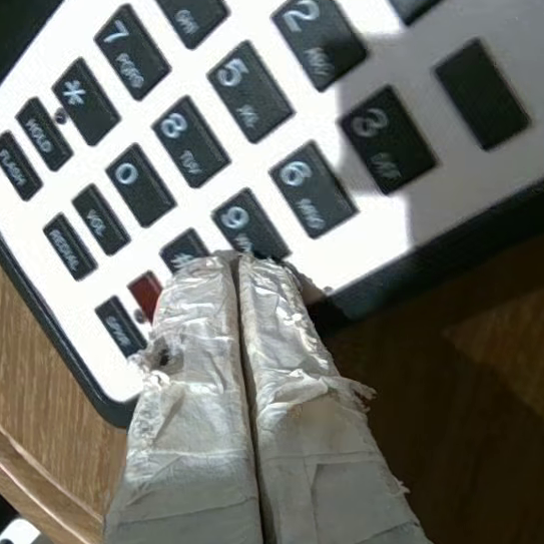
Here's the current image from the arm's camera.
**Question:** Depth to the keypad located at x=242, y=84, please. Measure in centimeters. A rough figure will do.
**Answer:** 11 centimeters

